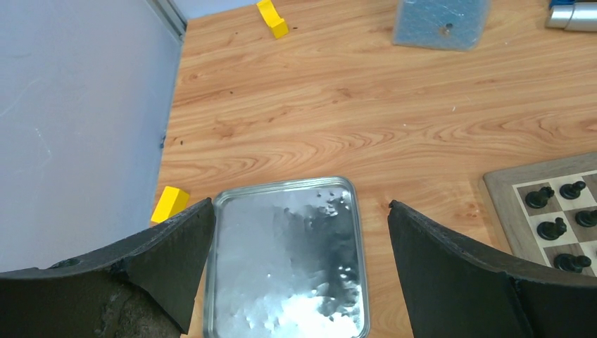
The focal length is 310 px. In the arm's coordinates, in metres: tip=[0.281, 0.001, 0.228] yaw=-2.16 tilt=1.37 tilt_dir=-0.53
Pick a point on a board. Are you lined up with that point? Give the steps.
Board: pixel (506, 184)
Spot straight below the gripper: (350, 273)
Offset right in the picture ≈ 0.167 m
Offset up in the picture ≈ 0.079 m
Picture right, in the arm's axes = (cos(yaw), sin(yaw)) = (cos(-2.16), sin(-2.16)) = (-0.556, -0.831)
Picture up, in the arm's axes = (-sin(yaw), cos(yaw)) = (0.831, -0.556)
Move = offset right · picture right + offset up · picture up = 0.167 · (-0.556, -0.831) + 0.079 · (0.831, -0.556) = (-0.027, -0.183) m
Target = tip + move = (0.281, 0.001) + (-0.027, -0.183) = (0.254, -0.182) m
Distance to move = √((-0.027)² + (-0.183)²) = 0.185 m
Lined up (within 0.02 m)? 0.185 ≥ 0.02, so no
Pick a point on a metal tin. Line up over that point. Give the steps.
Metal tin: pixel (286, 276)
Spot straight below the gripper: (350, 273)
Offset right in the picture ≈ -0.072 m
Offset up in the picture ≈ -0.001 m
Picture right, in the arm's axes = (cos(yaw), sin(yaw)) = (cos(-2.16), sin(-2.16)) = (-0.556, -0.831)
Picture up, in the arm's axes = (-sin(yaw), cos(yaw)) = (0.831, -0.556)
Move = offset right · picture right + offset up · picture up = -0.072 · (-0.556, -0.831) + (-0.001) · (0.831, -0.556) = (0.039, 0.060) m
Target = tip + move = (0.281, 0.001) + (0.039, 0.060) = (0.320, 0.061) m
Distance to move = √(0.039² + 0.060²) = 0.072 m
Lined up to begin with (within 0.02 m)? 0.072 ≥ 0.02, so no
